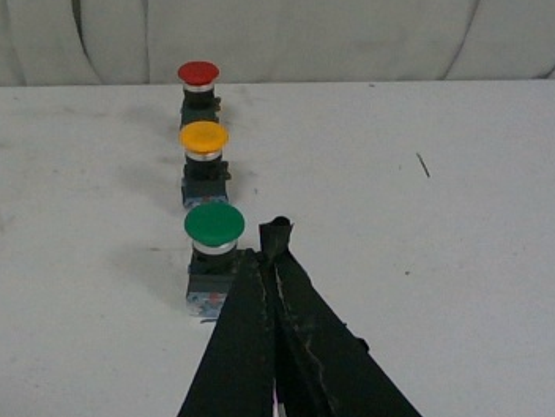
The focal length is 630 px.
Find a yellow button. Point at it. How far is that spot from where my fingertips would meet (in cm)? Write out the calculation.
Where the fingertips would meet: at (237, 261), depth ≈ 10.0 cm
Yellow button: at (204, 136), depth ≈ 48.6 cm
Ahead = object depth - fingertip depth = 48.6 - 10.0 = 38.6 cm
Right of the fingertips ≈ 0.4 cm
Down from the fingertips ≈ -1.0 cm
Distance = sqrt(ahead^2 + right^2 + down^2) = sqrt(38.6^2 + 0.4^2 + (-1.0)^2) = 38.6 cm
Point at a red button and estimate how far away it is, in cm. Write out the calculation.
Position in the image: (196, 73)
Edge pixels: (178, 74), (218, 74)
Size in the image = 218 - 178 = 40 px
True size ≈ 3.6 cm
Depth = focal length * true size / size in the image = 630 * 3.6 / 40 = 56.7 cm
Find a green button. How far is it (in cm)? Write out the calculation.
Position in the image: (213, 223)
Edge pixels: (185, 225), (243, 225)
Size in the image = 243 - 185 = 58 px
True size ≈ 3.7 cm
Depth = focal length * true size / size in the image = 630 * 3.7 / 58 = 40.2 cm
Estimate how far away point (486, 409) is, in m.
0.364
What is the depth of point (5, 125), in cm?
64.9
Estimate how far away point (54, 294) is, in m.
0.447
